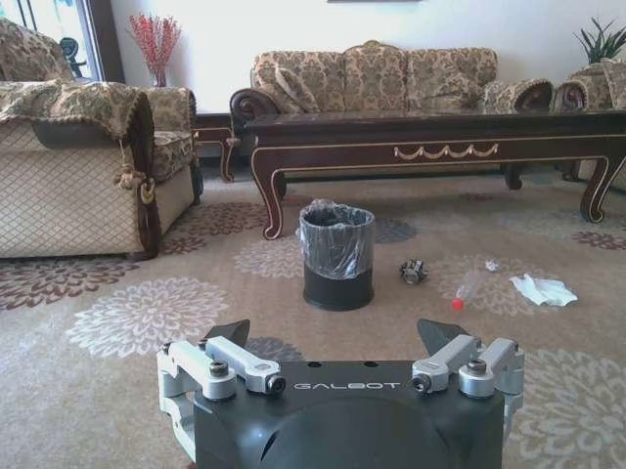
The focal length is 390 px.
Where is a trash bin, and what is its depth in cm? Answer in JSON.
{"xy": [336, 256], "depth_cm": 108.8}
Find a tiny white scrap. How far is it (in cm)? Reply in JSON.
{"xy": [491, 264], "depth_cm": 138.5}
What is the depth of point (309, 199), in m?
2.376
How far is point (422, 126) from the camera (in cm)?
159.3
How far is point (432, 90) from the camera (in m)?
3.093
